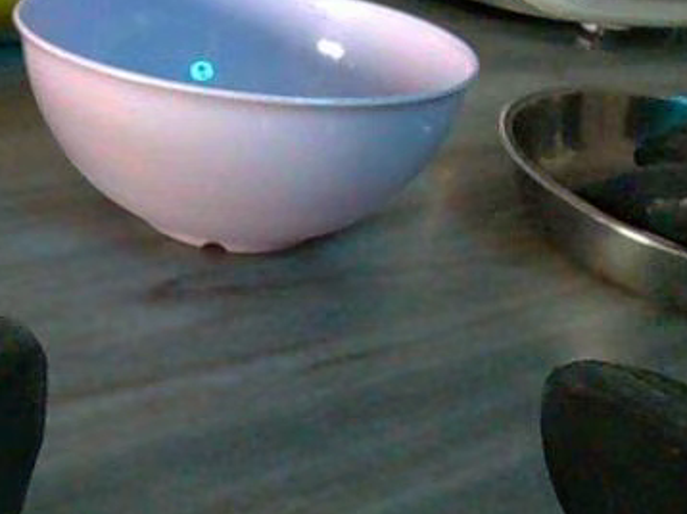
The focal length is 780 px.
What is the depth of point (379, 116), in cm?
18.6
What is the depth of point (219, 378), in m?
0.191
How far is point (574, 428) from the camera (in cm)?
9.2
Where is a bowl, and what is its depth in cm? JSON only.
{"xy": [254, 116], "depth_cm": 18.1}
